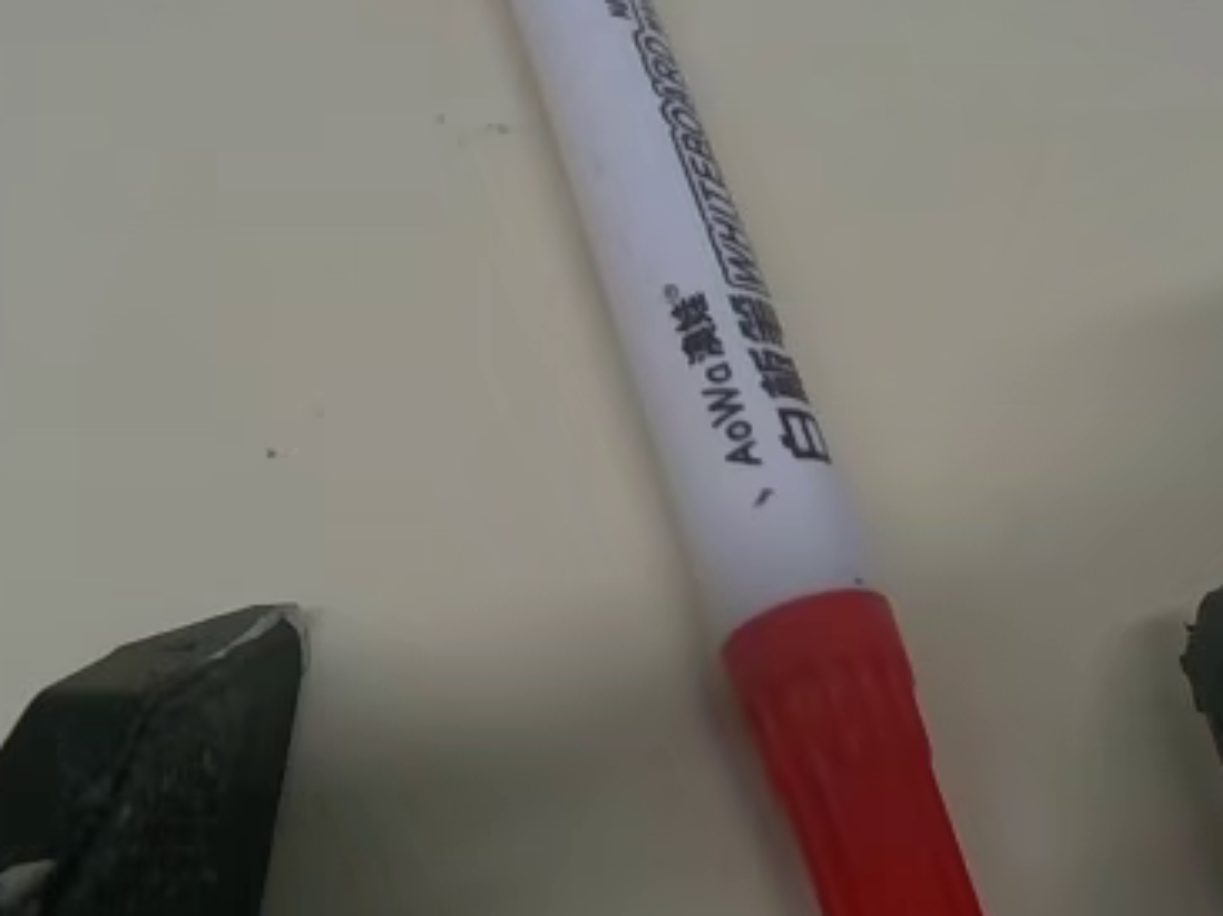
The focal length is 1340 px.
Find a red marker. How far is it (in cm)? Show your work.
Location: (733, 409)
Endpoints: (664, 471), (817, 423)
Span in pixels = √((817 - 664)² + (471 - 423)²) = 160 px
Real span ≈ 1.3 cm
Distance from the camera = focal length · real span / span in pixels = 1340 · 1.3 / 160 = 10.9 cm
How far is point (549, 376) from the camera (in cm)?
11.7
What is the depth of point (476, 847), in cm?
9.8
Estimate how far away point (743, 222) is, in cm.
12.2
